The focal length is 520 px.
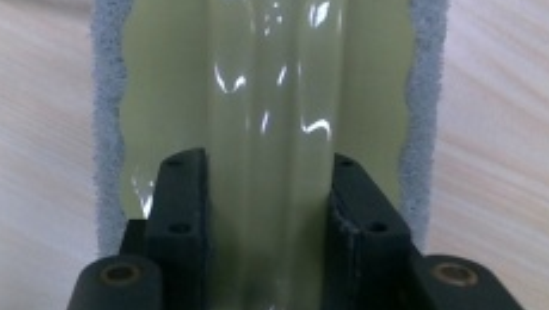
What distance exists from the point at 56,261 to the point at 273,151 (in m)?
0.17

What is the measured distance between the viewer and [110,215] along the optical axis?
4.98 inches

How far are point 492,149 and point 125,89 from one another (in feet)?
0.56

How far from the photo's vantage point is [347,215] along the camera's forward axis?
0.08 meters

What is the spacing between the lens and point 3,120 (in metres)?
0.20

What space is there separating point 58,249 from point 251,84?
0.17 m

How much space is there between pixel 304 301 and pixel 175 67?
0.05 metres

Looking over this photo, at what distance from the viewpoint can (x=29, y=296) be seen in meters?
0.22

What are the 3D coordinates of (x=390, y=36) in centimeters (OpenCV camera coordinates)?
(2.3, -2.4, 10.9)

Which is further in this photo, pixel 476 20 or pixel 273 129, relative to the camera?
pixel 476 20

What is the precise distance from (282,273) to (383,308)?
0.057 feet

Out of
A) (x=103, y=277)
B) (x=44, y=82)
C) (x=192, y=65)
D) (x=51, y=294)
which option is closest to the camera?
(x=103, y=277)

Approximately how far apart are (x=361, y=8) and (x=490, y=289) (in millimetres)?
56

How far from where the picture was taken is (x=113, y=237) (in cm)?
13.1

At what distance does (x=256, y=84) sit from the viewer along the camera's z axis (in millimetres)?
85

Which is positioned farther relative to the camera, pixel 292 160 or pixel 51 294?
pixel 51 294

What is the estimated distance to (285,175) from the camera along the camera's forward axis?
8.7cm

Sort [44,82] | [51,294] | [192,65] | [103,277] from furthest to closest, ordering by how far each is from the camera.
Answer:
[51,294] > [44,82] > [192,65] > [103,277]

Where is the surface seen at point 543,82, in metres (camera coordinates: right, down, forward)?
(0.107, -0.029, 0.223)

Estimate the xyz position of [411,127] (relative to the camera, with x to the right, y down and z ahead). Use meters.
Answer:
(0.031, -0.006, 0.125)

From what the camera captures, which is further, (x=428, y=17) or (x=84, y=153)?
(x=84, y=153)

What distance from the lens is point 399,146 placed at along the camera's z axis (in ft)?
0.41

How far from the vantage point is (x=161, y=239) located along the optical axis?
0.07 meters
